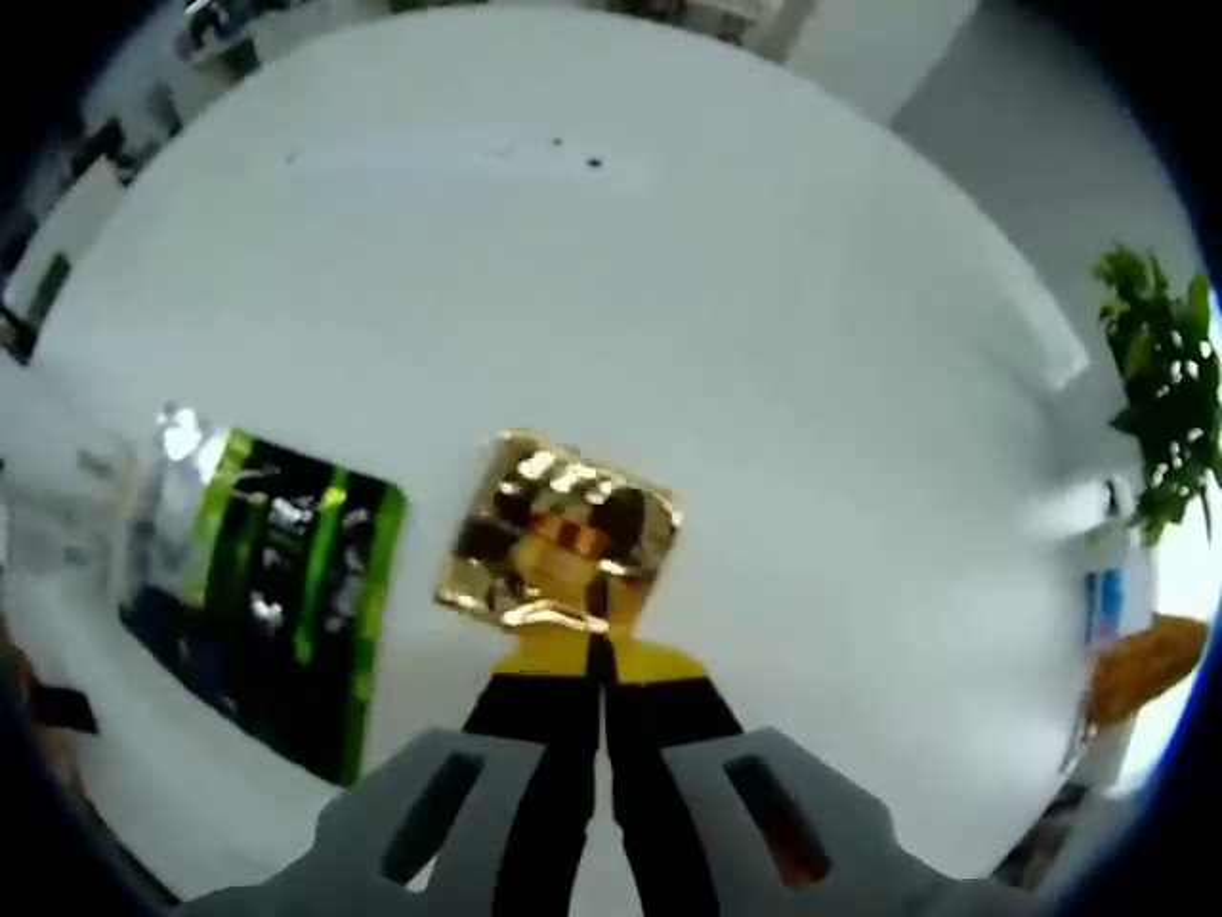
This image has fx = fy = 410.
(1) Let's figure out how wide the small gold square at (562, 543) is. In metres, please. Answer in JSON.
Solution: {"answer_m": 0.067}
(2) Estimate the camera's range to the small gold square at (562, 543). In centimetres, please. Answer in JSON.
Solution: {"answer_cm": 13.3}
